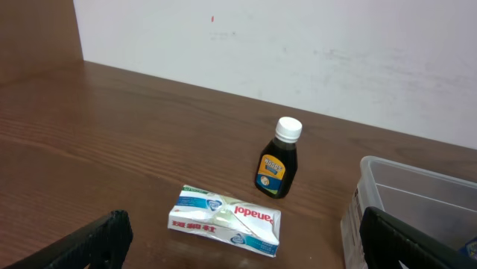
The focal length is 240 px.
Measured in real life, the narrower of the white cap at pixel (287, 131) and the small dark bottle is the white cap.
From the small dark bottle at pixel (277, 167), the spot where the white cap at pixel (287, 131) is lies, in the camera's frame, 0.8 cm right, 4.7 cm up and 2.4 cm back.
